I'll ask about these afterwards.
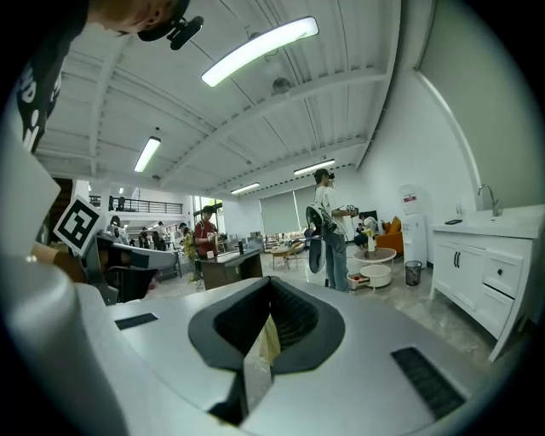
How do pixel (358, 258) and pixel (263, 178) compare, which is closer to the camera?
pixel (358, 258)
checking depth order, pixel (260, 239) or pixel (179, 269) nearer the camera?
pixel (179, 269)
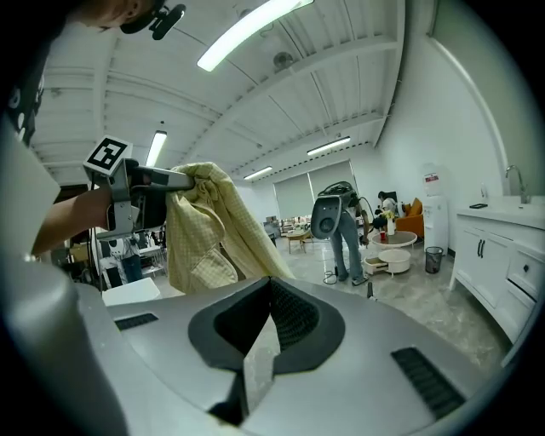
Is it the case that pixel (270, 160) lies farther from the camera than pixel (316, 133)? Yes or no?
yes
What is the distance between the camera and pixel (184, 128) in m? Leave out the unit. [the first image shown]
1.65
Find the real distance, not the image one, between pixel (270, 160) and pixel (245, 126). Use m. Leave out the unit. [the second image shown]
1.47
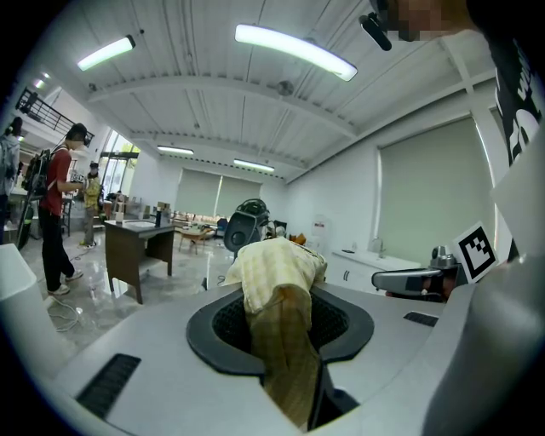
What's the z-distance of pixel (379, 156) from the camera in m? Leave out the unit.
1.65
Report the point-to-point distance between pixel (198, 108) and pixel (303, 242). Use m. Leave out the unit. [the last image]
3.72
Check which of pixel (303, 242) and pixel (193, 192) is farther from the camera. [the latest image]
pixel (193, 192)
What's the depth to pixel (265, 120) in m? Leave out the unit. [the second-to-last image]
2.16
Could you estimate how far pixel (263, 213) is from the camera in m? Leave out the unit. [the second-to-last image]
4.99
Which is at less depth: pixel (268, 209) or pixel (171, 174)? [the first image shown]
pixel (171, 174)
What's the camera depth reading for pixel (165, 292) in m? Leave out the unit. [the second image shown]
1.70
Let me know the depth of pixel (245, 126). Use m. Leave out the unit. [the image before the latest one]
2.23
